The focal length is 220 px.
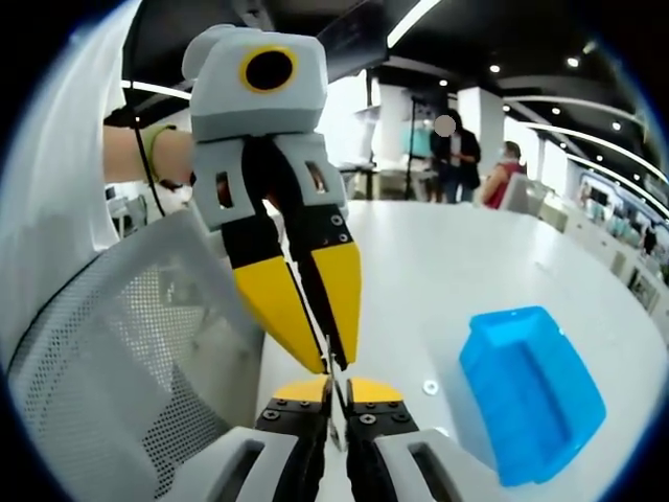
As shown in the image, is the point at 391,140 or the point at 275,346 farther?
the point at 391,140

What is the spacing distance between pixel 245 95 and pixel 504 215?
3.208ft

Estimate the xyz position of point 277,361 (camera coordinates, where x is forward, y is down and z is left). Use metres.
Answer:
(0.203, 0.093, 0.060)

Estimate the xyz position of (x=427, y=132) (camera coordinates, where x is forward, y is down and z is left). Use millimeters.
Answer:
(1516, -1163, -766)

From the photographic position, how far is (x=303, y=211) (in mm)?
94

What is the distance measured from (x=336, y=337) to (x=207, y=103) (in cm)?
12.8

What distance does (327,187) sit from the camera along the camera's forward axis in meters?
0.104

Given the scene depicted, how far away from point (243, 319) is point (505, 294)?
0.388m

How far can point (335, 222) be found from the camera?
0.096 m

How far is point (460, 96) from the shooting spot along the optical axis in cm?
266.9

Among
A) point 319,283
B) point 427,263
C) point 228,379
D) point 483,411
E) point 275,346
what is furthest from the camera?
point 427,263

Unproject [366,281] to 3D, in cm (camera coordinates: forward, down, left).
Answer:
(32.2, 2.0, -4.3)

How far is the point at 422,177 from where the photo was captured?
196.1 centimetres

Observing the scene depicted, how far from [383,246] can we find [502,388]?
1.107 ft

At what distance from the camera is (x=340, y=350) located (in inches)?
3.20

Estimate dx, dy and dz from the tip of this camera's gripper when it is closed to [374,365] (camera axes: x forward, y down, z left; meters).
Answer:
(0.075, 0.033, -0.033)

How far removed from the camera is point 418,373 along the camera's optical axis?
0.616 ft

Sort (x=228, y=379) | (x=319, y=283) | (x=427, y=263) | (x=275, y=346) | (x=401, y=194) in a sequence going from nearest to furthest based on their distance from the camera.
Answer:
1. (x=319, y=283)
2. (x=228, y=379)
3. (x=275, y=346)
4. (x=427, y=263)
5. (x=401, y=194)

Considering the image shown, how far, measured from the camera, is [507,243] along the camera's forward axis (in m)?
0.465

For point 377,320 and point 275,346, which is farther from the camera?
point 377,320

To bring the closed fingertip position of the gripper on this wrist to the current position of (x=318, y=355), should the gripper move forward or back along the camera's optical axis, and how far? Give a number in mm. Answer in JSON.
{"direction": "back", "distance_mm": 47}

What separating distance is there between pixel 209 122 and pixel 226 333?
0.639ft

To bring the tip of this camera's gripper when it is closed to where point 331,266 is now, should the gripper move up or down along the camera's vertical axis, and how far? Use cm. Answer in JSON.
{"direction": "up", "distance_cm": 6.3}

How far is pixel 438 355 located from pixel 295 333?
0.190 m

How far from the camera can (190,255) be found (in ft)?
0.607

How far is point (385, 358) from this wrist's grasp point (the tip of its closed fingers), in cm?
9.8
